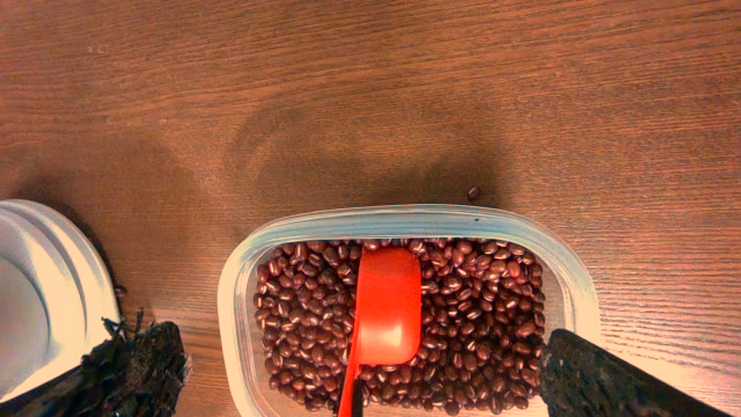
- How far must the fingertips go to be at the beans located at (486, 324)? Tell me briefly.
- About 4.1in.
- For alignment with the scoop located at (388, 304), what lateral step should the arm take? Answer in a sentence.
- My estimate is 0.3in to the right.
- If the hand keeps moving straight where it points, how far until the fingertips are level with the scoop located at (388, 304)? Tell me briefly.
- 2.1in forward.
